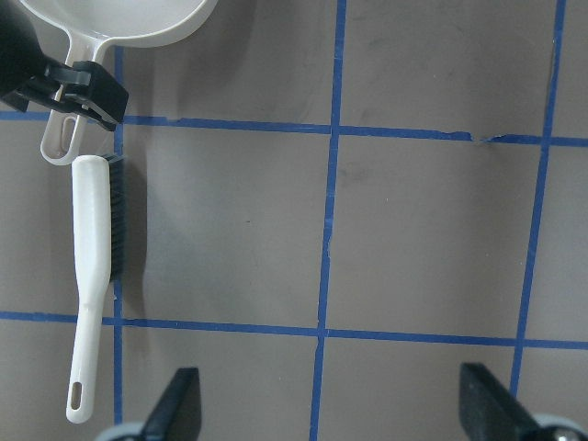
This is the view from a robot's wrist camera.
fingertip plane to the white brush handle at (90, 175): 27.9 cm
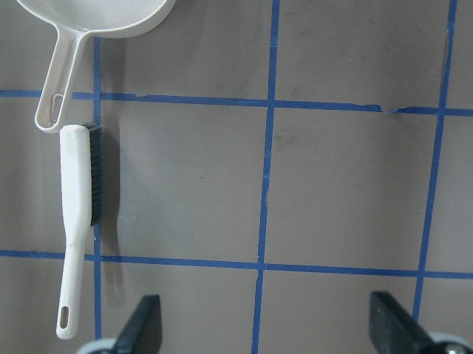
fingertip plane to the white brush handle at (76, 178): 28.5 cm
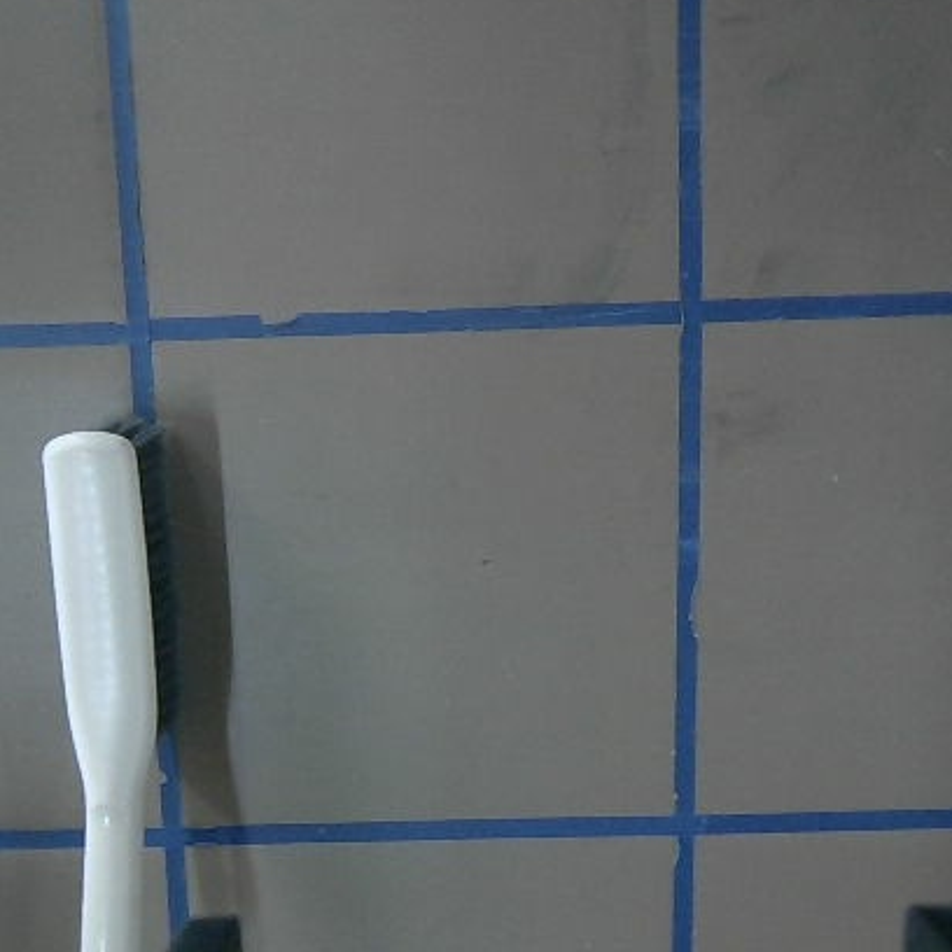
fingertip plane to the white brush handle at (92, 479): 27.9 cm
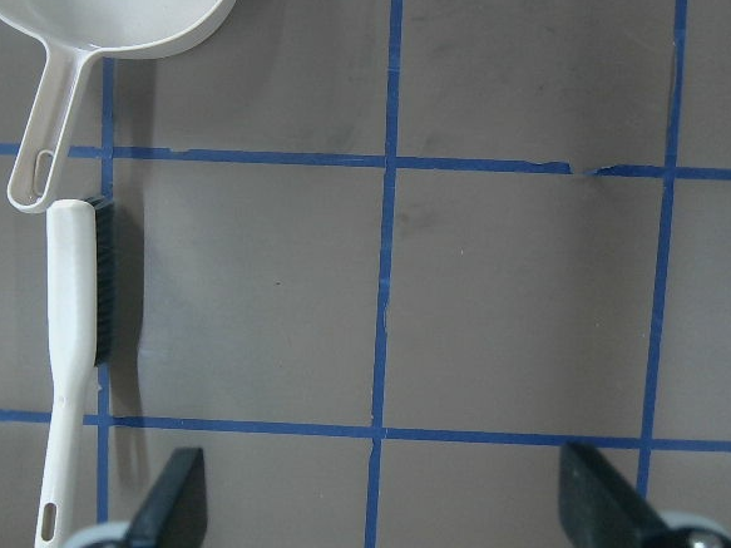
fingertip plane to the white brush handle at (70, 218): 29.4 cm
